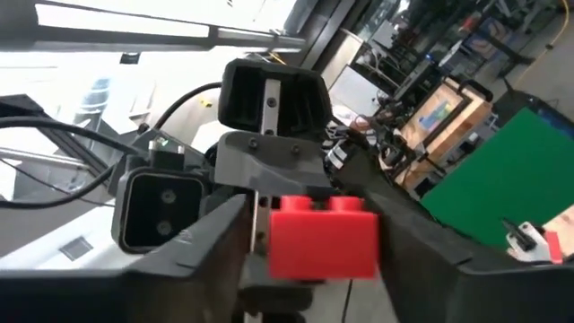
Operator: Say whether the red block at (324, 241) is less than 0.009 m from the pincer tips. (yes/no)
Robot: No.
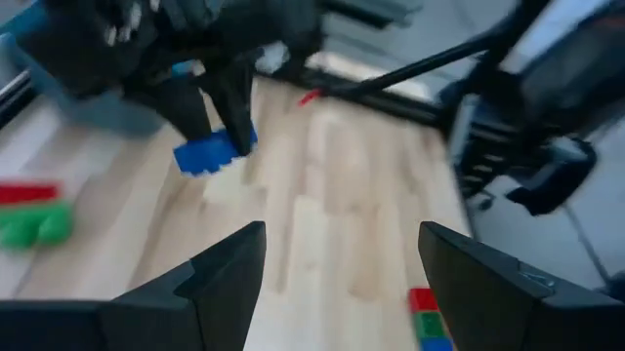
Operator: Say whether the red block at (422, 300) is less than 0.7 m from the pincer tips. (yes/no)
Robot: Yes.
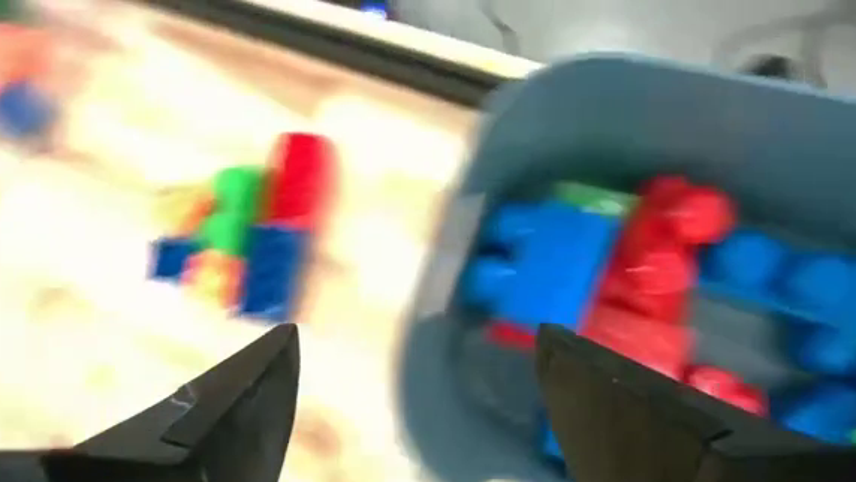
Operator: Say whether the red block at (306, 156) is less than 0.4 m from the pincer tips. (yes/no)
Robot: Yes.
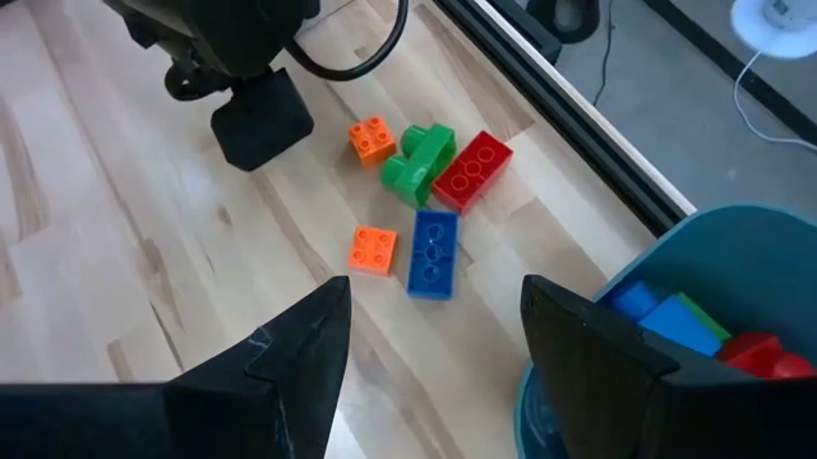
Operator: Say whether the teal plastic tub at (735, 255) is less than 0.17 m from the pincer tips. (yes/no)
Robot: No.
